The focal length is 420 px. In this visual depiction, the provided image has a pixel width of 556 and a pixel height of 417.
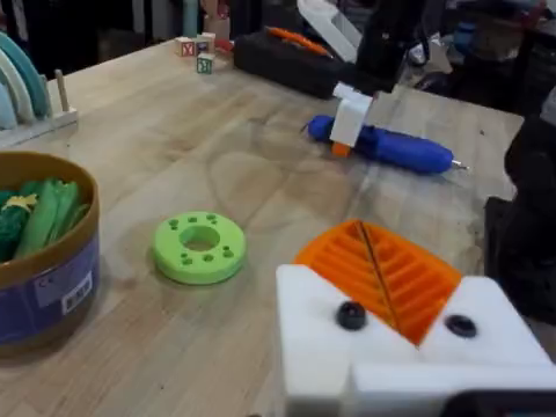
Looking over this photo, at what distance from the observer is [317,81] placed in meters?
0.774

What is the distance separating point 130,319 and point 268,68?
61.4cm

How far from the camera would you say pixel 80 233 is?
0.877 ft

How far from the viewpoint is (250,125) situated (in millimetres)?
660

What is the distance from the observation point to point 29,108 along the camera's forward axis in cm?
51.2

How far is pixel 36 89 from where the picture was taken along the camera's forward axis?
1.690 ft

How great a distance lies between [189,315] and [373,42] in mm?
377

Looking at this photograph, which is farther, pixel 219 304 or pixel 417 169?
pixel 417 169

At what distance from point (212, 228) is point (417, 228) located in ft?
0.794

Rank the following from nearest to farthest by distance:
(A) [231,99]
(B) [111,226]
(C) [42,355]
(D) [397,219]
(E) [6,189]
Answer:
(C) [42,355] → (E) [6,189] → (B) [111,226] → (D) [397,219] → (A) [231,99]

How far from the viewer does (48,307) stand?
26.9cm

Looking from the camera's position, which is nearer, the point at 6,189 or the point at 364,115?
the point at 6,189

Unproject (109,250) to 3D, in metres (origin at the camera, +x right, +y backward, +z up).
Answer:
(-0.160, -0.392, -0.040)

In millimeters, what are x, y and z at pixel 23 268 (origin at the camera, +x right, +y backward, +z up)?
(-149, -240, -35)

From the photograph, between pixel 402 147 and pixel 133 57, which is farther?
pixel 133 57

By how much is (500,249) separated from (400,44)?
0.257 metres

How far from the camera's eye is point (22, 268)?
0.786 ft

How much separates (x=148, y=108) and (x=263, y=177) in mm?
250

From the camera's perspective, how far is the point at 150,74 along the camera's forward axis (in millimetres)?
775

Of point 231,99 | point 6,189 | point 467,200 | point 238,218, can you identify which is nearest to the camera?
point 6,189

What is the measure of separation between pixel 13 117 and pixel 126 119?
151 mm

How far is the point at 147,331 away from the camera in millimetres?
326

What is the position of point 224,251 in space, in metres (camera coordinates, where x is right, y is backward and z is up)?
(-0.050, -0.387, -0.040)
